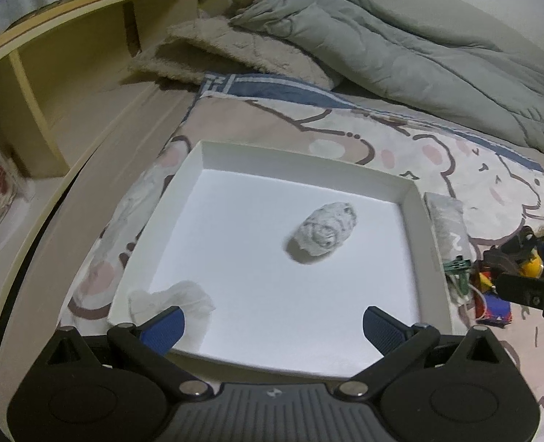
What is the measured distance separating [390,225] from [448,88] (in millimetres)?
553

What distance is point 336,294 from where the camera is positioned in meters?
0.278

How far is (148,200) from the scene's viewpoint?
32.2 cm

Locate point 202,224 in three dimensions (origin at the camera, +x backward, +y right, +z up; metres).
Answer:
(-0.326, -0.085, -0.004)

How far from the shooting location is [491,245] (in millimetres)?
335

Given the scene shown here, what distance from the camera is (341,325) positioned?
25.6 cm

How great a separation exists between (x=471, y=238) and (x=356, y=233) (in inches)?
8.10

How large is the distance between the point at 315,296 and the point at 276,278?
4.5cm

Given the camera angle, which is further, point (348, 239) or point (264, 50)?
point (264, 50)

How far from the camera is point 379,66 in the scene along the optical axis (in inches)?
22.46

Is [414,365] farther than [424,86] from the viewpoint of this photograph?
No

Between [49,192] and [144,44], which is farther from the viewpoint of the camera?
[144,44]

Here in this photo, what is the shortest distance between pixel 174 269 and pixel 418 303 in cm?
28.3

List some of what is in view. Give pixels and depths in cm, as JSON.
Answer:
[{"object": "white tray", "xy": [303, 160], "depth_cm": 36.7}]

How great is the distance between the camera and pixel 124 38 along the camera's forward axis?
69.4cm

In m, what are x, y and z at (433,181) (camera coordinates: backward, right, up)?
(-0.422, 0.287, 0.076)

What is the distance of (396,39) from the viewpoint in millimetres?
624

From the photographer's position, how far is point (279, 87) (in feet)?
1.767
